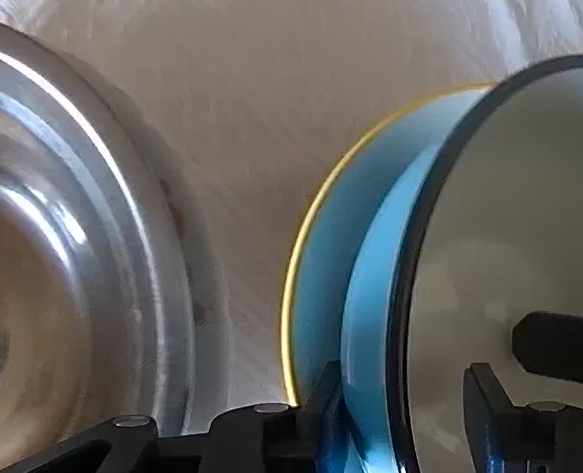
(1) How much larger is the depth of point <275, 194> than that of point <121, 291>? Don't use digits.
Solution: Five centimetres
(2) Which object, point <508, 205> or point <296, 20>, has more distance to the camera?
Solution: Point <296, 20>
(3) What is the distance between the camera and point <267, 4>? Don't use digits.
Solution: Twenty-four centimetres
